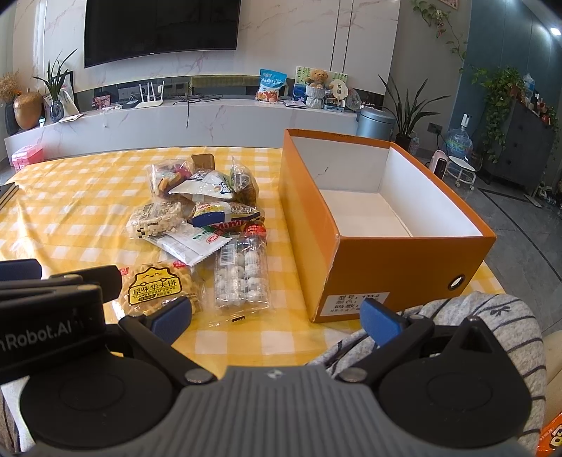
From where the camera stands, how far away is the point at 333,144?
0.44 meters

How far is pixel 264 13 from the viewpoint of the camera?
4.295 ft

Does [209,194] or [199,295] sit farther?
[209,194]

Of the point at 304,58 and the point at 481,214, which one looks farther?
the point at 304,58

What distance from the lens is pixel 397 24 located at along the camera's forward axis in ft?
4.40

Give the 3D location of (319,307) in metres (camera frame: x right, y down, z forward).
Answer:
(0.042, 0.072, 0.259)

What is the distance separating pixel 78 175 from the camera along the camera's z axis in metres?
0.46

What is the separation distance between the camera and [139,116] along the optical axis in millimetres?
1463

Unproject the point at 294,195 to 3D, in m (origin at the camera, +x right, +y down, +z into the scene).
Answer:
(0.023, -0.054, 0.348)

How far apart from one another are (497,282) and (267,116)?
157.4 cm

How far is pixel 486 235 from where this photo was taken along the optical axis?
253 mm

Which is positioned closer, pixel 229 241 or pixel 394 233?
pixel 229 241

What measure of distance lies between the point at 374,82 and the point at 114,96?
201.2 cm

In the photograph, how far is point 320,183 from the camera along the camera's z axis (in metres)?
0.48

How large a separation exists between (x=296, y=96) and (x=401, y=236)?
1.64m

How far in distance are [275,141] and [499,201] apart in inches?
76.14

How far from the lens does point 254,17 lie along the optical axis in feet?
4.35

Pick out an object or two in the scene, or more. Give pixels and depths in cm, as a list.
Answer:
- orange box (369,253): 21.8 cm
